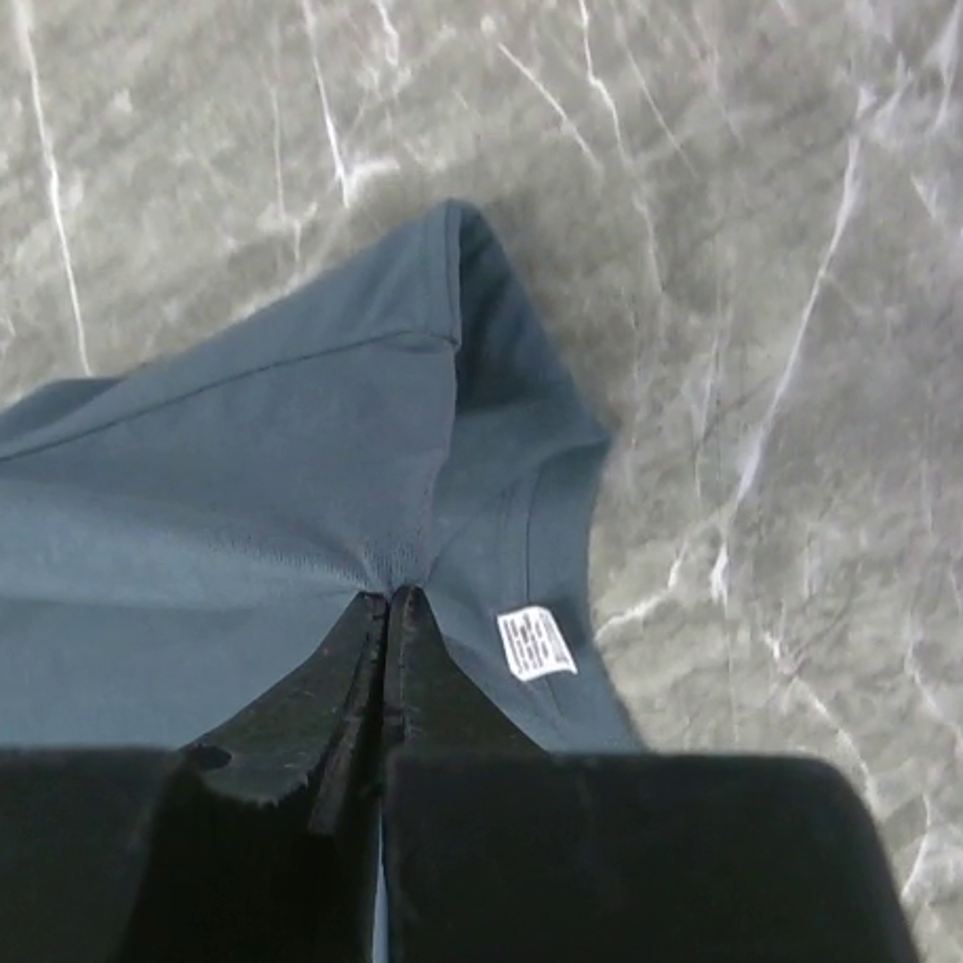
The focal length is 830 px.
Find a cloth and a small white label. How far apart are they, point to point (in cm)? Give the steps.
Cloth: pixel (258, 464), depth ≈ 28.4 cm
Small white label: pixel (534, 641), depth ≈ 31.2 cm
Offset in the image plane ≈ 11.8 cm
Depth offset = 31.2 - 28.4 = 2.8 cm
Straight-line distance = √(offset in the image plane² + depth offset²) = √(11.8² + 2.8²) = 12.1 cm
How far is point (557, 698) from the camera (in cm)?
32.0
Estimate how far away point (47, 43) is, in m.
0.314
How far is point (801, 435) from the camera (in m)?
0.288
